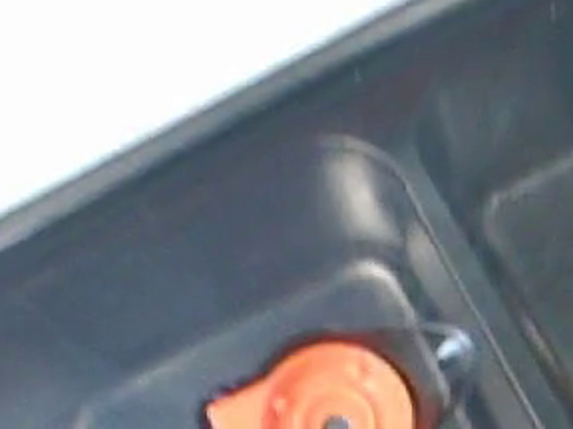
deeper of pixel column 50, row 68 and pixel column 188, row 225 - Pixel column 50, row 68.
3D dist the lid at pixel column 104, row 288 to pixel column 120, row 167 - 3 centimeters.
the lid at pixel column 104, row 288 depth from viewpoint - 23 centimeters.
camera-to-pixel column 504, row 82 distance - 24 centimeters.
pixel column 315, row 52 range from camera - 22 centimeters.
